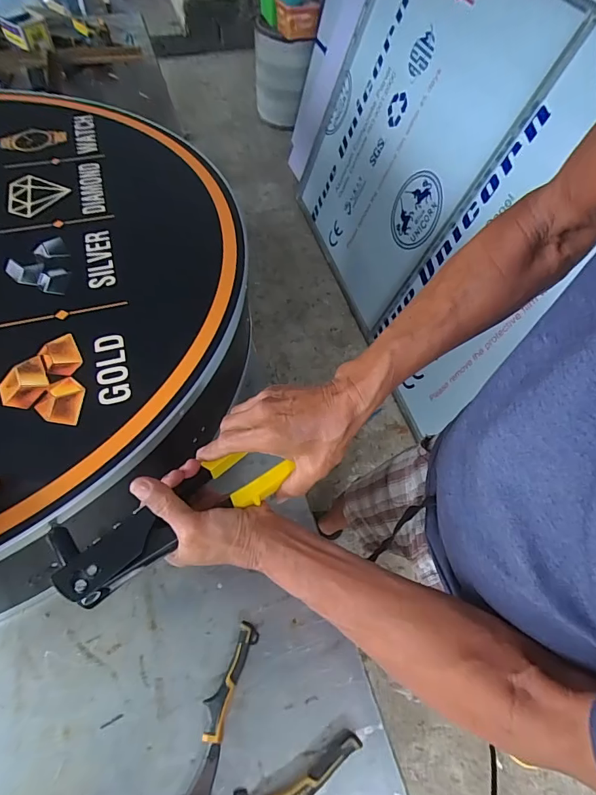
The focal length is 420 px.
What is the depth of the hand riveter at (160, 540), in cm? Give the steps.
Edge pixels: (64, 597), (287, 460)
Physical size ~ 23.8 cm
Size in pixels = sqrt((287 - 64)**2 + (597 - 460)**2) = 262 px
Depth = focal length * physical size / size in pixels = 420 * 23.8 / 262 = 38.2 cm
